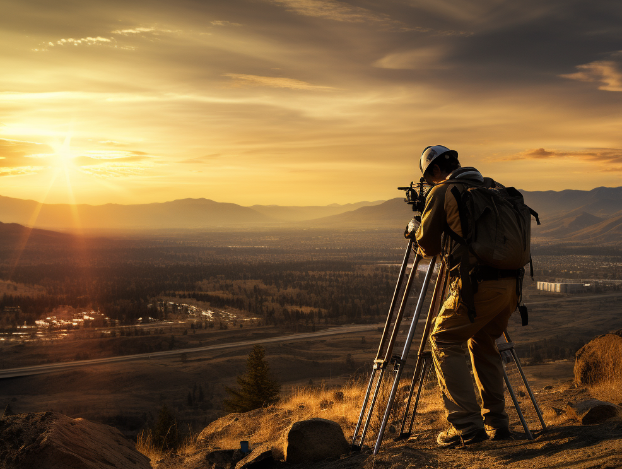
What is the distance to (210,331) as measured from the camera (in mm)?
66146

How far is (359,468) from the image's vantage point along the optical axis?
527 cm

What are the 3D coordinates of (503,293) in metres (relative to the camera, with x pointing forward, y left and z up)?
(4.89, -1.79, -0.55)

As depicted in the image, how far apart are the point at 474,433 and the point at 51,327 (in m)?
76.4

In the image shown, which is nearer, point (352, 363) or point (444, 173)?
point (444, 173)

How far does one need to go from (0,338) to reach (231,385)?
38.8 metres

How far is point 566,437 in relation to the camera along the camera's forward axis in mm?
5006

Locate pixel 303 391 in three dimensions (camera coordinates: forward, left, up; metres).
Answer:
(14.54, 0.22, -4.32)

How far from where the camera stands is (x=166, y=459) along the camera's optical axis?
8.22 meters

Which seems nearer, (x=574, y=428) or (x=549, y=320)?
(x=574, y=428)

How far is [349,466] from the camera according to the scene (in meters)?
5.45

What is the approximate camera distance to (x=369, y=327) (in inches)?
2661

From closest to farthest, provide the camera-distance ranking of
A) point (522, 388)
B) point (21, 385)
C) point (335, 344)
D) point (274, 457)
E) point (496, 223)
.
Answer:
point (496, 223) < point (274, 457) < point (522, 388) < point (21, 385) < point (335, 344)

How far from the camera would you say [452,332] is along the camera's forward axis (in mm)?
4981

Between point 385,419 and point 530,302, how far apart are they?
7956cm

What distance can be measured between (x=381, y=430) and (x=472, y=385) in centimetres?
101

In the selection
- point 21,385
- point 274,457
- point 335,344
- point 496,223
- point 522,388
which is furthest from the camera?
point 335,344

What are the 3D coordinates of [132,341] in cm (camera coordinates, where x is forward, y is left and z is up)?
(5818, 1980, -1189)

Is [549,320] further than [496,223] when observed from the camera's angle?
Yes

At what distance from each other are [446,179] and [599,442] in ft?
8.74

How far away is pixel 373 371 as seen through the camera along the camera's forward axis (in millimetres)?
6090

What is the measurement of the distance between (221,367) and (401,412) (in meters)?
38.9

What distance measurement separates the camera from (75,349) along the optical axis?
2207 inches
